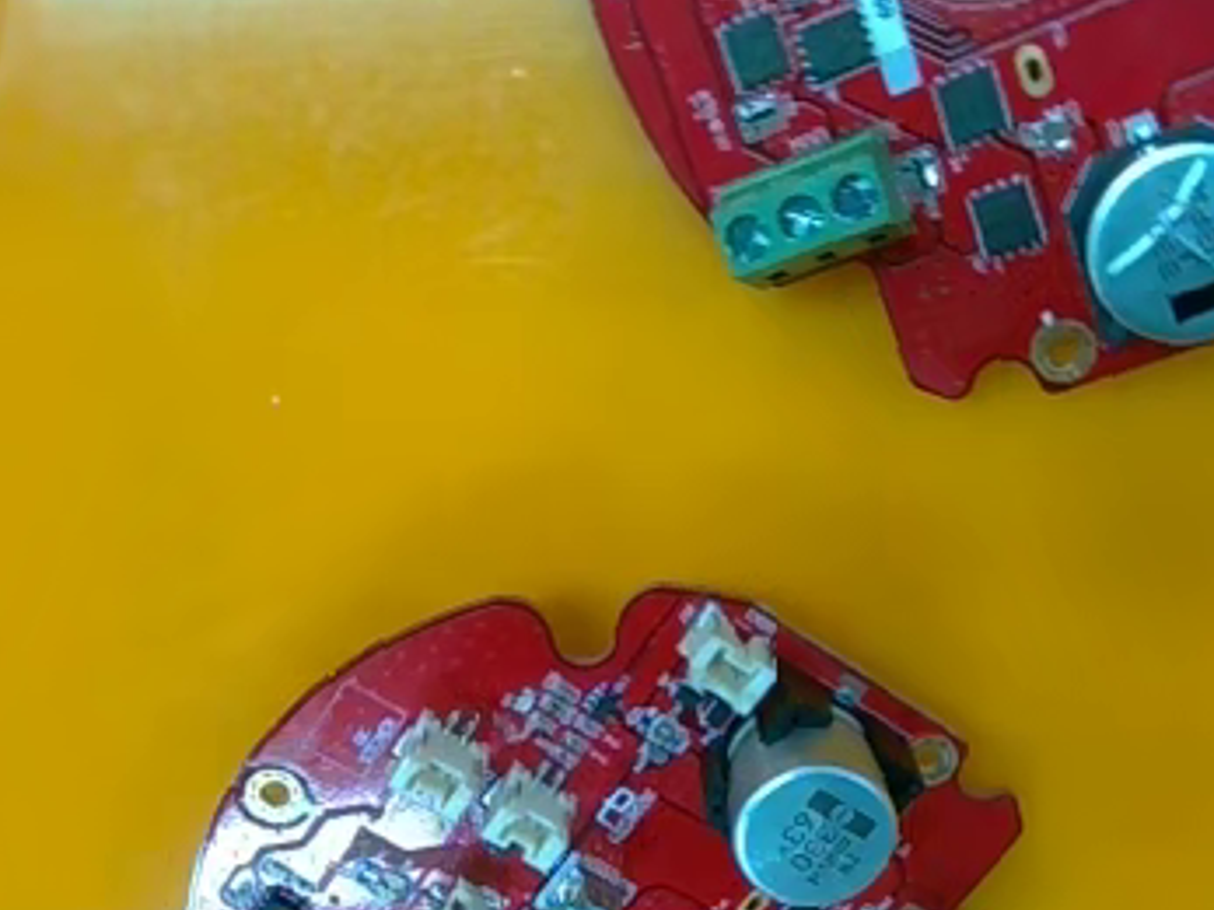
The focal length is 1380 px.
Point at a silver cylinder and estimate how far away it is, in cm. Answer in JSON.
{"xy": [806, 817], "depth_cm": 13.1}
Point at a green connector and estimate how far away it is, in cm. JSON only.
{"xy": [851, 197], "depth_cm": 12.1}
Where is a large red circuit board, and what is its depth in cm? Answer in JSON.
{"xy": [309, 866], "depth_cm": 15.3}
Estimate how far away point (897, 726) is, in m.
0.147
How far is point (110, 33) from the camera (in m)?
0.136
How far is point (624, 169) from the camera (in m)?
0.137
